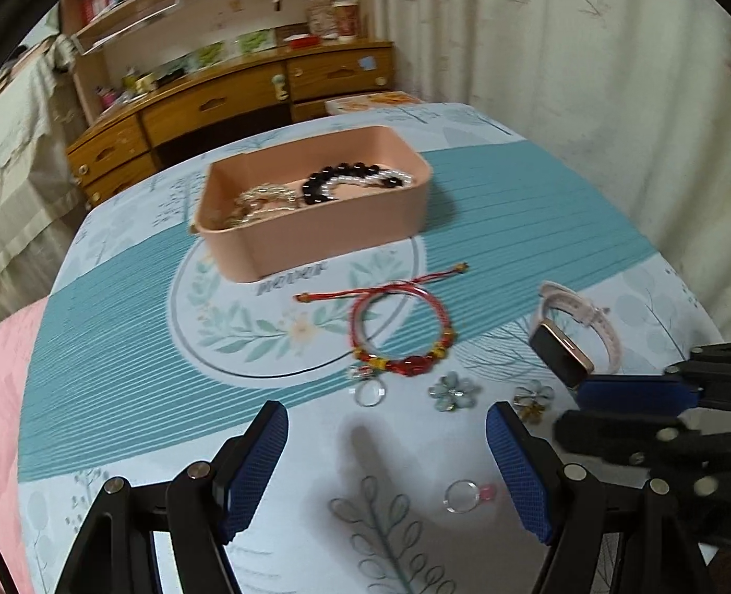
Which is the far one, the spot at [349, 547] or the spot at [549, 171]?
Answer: spot at [549, 171]
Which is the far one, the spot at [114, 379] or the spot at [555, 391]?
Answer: spot at [114, 379]
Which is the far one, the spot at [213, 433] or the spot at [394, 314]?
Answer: spot at [394, 314]
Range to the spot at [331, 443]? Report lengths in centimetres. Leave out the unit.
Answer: 15.1
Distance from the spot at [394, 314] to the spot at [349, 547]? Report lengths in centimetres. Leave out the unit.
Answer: 13.6
